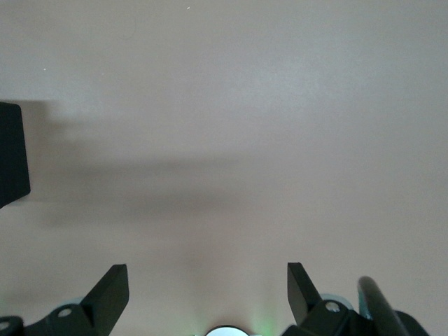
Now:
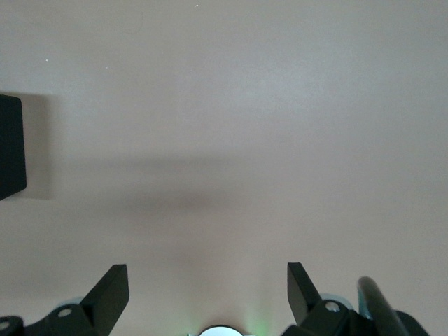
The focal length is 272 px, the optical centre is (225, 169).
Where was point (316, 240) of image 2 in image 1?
[317, 238]
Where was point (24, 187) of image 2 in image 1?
[29, 191]
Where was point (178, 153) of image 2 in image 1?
[176, 155]
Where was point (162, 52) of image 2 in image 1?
[156, 55]
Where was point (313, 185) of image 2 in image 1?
[313, 182]
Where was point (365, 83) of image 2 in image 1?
[362, 77]
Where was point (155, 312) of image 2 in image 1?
[160, 314]
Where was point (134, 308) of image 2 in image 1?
[138, 310]
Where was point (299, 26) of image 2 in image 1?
[292, 23]
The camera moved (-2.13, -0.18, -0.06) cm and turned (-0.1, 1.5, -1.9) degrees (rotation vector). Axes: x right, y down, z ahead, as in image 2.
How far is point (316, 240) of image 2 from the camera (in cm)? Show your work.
Match in image 1: (317, 238)
Lens distortion: small
With the camera's turn undone = (317, 238) rotated by (0.1, -1.5, 1.9) degrees = (307, 240)
Parallax in x = 307 − 316 = -9 px, too small to triangulate
Depth ≈ 66.7 cm
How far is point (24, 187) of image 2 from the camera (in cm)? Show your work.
Match in image 1: (29, 191)
Lens distortion: small
With the camera's turn undone = (29, 191) rotated by (0.1, -1.5, 1.9) degrees = (17, 184)
Parallax in x = 17 − 24 = -7 px, too small to triangulate
Depth ≈ 66.5 cm
